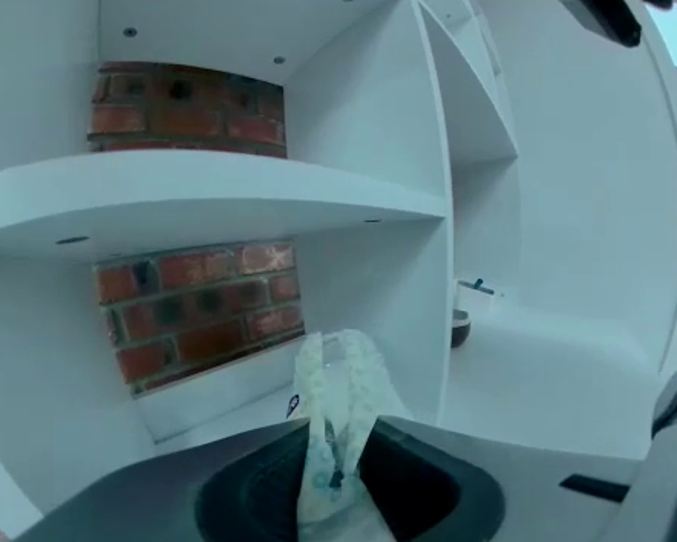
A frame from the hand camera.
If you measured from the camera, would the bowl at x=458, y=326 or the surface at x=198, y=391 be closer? The surface at x=198, y=391
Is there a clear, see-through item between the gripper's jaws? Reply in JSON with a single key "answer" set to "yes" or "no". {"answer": "yes"}
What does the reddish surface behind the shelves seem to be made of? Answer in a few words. Bricks and mortar
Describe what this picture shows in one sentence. A gripper with dark pads holds a clear, plastic-looking item in front of a white shelving unit, with a white surface and a few small items off to the right.
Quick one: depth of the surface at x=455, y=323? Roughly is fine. 45 cm
